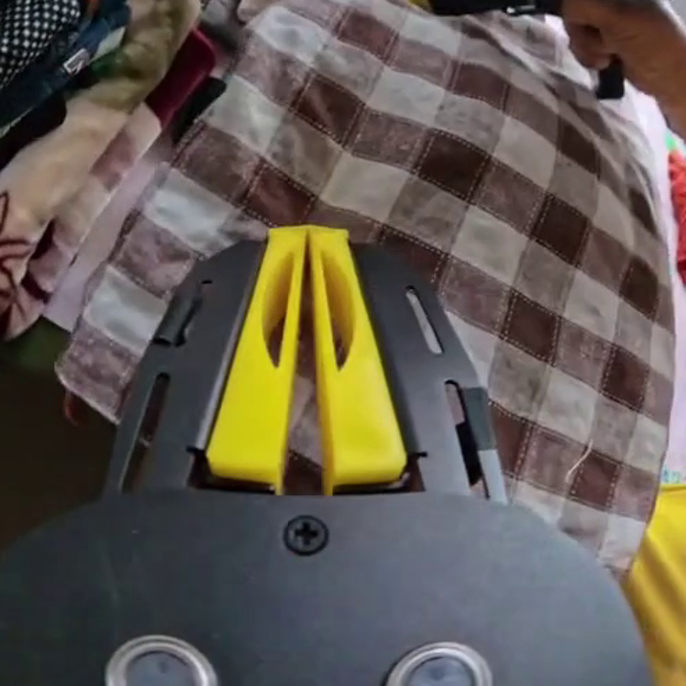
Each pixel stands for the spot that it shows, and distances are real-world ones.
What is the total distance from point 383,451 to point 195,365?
1.62 inches

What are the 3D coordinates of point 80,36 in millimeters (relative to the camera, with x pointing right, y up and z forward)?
(-237, 264, 224)

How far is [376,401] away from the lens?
0.259 ft

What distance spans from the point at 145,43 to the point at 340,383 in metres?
0.52

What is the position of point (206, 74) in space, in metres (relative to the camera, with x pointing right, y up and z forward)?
(-0.219, 0.431, 0.509)

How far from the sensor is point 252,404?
0.08 meters

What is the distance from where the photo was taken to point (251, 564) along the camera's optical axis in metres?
0.05

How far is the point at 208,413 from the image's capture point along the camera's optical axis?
2.86 inches

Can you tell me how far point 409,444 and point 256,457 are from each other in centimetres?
2.8

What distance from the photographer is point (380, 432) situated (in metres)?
0.07

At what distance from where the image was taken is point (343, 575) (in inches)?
2.06

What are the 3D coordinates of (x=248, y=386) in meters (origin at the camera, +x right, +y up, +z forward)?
(-0.019, -0.009, 0.078)

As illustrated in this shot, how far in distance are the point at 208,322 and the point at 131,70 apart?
0.45 meters

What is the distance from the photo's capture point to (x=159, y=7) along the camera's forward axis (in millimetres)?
353

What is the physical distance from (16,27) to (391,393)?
0.34 metres

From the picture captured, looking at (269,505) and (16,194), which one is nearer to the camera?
(269,505)

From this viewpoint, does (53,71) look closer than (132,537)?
No

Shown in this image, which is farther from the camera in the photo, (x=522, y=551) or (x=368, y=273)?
(x=368, y=273)

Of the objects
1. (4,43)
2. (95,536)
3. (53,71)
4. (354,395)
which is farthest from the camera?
(53,71)

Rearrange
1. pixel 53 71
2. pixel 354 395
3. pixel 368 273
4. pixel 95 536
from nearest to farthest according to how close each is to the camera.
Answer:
pixel 95 536
pixel 354 395
pixel 368 273
pixel 53 71

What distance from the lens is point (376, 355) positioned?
87 mm

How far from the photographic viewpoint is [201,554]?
0.169ft
